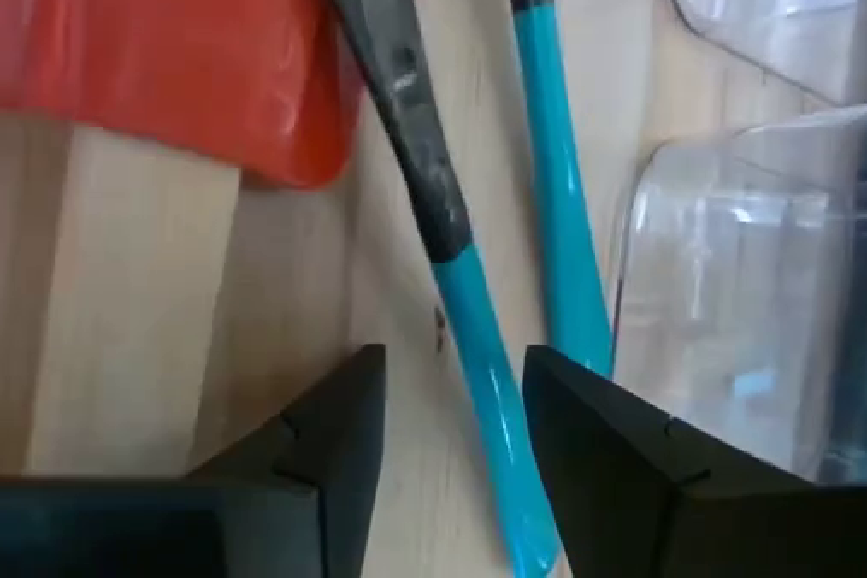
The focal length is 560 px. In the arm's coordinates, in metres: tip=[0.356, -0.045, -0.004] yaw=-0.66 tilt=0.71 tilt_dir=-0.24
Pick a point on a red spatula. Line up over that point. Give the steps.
Red spatula: pixel (137, 48)
Going straight down, the gripper lands at: (458, 366)
Gap right in the picture: about -0.058 m
Gap up in the picture: about 0.047 m
Picture right, in the arm's axes = (cos(yaw), sin(yaw)) = (cos(-0.66), sin(-0.66)) = (0.790, -0.613)
Picture up, in the arm's axes = (-sin(yaw), cos(yaw)) = (0.613, 0.790)
Move = gap right * picture right + gap up * picture up = -0.058 * (0.790, -0.613) + 0.047 * (0.613, 0.790) = (-0.017, 0.073) m
New position = tip + move = (0.356, -0.045) + (-0.017, 0.073) = (0.339, 0.028) m
Distance to move = sqrt((-0.017)^2 + 0.073^2) = 0.075 m
Lined up before the move (within 0.02 m)? 0.075 >= 0.02, so no
